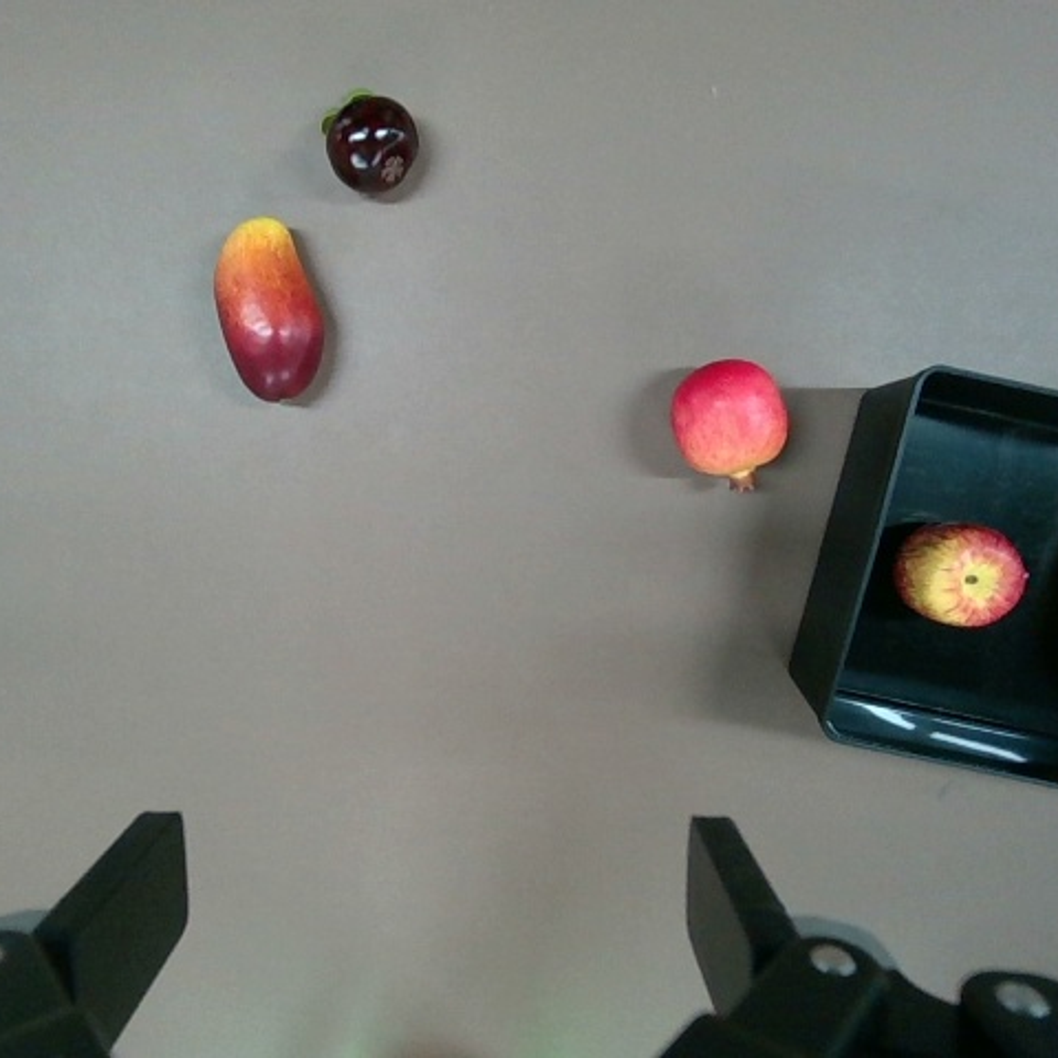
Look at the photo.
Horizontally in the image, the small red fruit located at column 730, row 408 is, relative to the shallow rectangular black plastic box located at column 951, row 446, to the left.
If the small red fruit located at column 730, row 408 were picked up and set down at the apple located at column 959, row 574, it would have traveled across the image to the right.
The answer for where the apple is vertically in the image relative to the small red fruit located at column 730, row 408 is down.
